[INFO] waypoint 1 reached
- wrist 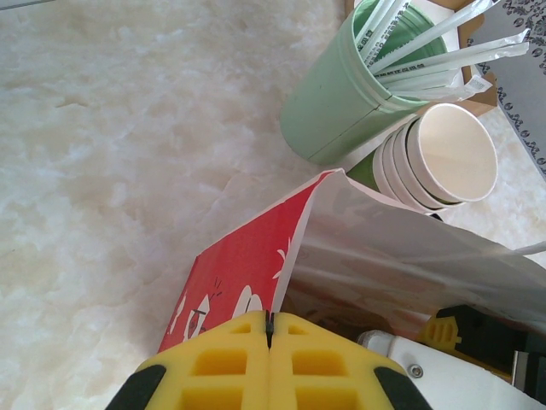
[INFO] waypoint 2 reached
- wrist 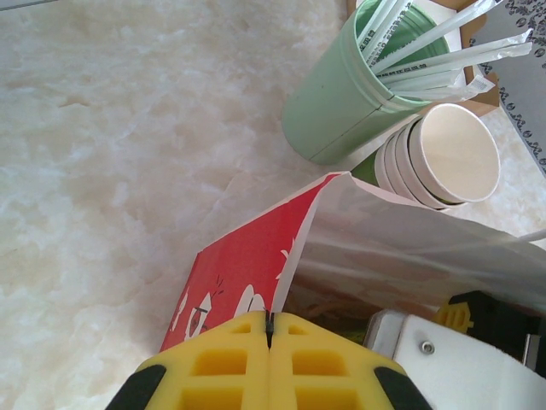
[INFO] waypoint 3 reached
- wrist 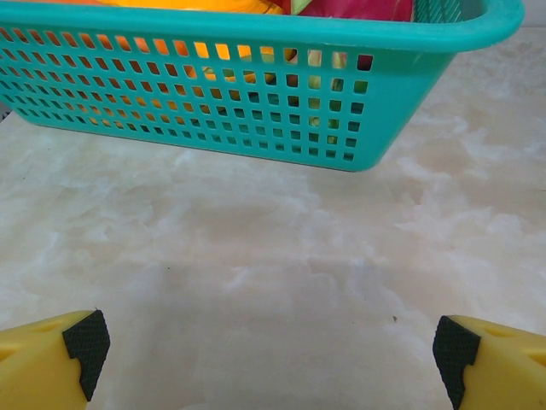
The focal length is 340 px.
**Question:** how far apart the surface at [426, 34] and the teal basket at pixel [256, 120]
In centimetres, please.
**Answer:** ~9.9 cm.

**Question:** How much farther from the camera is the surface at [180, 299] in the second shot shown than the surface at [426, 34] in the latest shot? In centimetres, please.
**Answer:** 19.5 cm.

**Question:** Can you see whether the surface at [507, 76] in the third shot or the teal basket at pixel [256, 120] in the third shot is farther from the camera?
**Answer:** The surface at [507, 76] in the third shot.

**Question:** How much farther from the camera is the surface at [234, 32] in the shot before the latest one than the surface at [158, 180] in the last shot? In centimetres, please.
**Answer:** 19.1 cm.

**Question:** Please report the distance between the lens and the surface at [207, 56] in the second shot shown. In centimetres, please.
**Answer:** ~39.7 cm.

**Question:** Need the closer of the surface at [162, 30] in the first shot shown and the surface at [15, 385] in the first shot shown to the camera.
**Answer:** The surface at [15, 385] in the first shot shown.

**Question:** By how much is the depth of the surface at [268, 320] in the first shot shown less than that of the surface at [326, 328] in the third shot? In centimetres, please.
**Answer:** 7.2 cm.

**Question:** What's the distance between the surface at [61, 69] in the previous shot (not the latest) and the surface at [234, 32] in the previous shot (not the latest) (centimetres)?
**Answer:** ~20.1 cm.

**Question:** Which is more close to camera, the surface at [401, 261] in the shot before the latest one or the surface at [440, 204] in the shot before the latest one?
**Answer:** The surface at [401, 261] in the shot before the latest one.

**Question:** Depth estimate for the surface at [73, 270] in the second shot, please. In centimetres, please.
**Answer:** ~30.4 cm.

